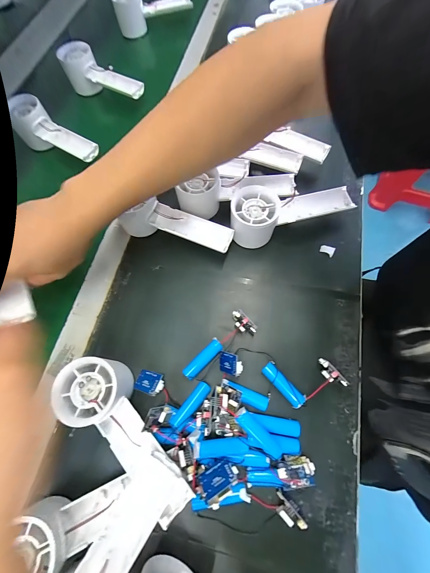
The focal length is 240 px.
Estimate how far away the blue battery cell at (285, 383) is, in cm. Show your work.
Edges: (265, 365), (302, 406)
Real size ≈ 5.8 cm
Apparent size = √((302 − 265)² + (406 − 365)²) = 55 px
Depth = focal length × real size ÷ apparent size = 240 × 5.8 ÷ 55 = 25.3 cm
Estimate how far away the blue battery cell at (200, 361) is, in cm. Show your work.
Edges: (219, 342), (185, 377)
Real size ≈ 5.5 cm
Apparent size = √((219 − 185)² + (377 − 342)²) = 49 px
Depth = focal length × real size ÷ apparent size = 240 × 5.5 ÷ 49 = 26.9 cm
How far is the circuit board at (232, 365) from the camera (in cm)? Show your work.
Edges: (231, 353), (231, 375)
Real size ≈ 2.4 cm
Apparent size = 375 − 353 = 22 px
Depth = focal length × real size ÷ apparent size = 240 × 2.4 ÷ 22 = 26.2 cm
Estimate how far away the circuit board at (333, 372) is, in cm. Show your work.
Edges: (318, 358), (347, 386)
Real size ≈ 4.2 cm
Apparent size = √((347 − 318)² + (386 − 358)²) = 40 px
Depth = focal length × real size ÷ apparent size = 240 × 4.2 ÷ 40 = 25.2 cm
